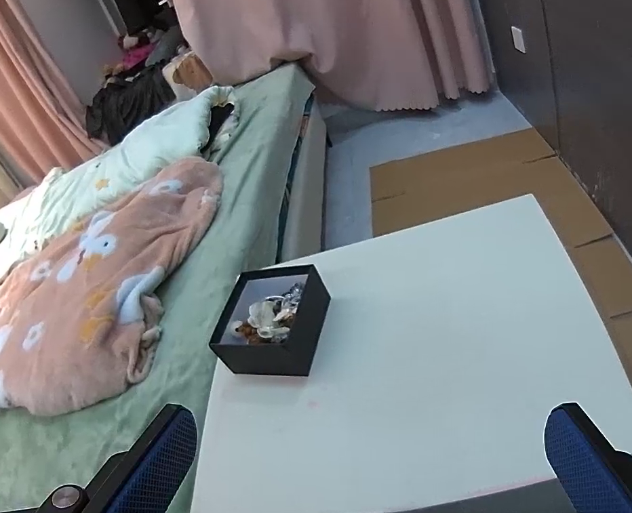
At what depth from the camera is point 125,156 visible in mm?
1092

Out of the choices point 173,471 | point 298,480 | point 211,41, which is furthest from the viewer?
point 211,41

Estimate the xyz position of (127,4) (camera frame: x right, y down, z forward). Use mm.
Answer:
(-1046, -1350, 1775)

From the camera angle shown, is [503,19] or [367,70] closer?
[503,19]

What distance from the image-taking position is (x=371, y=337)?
44.0 centimetres

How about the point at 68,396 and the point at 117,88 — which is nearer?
the point at 68,396

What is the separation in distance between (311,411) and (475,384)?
0.537 ft

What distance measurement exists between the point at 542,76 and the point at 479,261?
3.353 feet

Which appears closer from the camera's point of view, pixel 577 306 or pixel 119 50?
pixel 577 306

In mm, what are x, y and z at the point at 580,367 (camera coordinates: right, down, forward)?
(233, 97, 308)

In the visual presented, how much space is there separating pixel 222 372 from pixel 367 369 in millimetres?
184

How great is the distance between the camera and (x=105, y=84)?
6.705 ft

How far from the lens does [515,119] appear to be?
4.833 ft

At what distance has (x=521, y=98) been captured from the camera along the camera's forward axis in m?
1.41

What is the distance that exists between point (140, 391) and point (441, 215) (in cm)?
98.5

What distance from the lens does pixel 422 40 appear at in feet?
4.87

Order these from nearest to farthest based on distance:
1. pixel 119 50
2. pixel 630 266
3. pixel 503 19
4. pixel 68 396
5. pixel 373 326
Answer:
pixel 373 326, pixel 68 396, pixel 630 266, pixel 503 19, pixel 119 50

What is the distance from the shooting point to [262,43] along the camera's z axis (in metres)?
1.48

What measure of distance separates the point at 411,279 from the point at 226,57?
1.40 metres

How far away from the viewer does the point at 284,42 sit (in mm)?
1476

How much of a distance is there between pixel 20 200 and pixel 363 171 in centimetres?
151.4

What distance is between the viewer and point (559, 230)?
0.99 m

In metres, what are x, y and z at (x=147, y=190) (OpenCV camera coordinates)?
(-0.380, -0.151, 0.880)
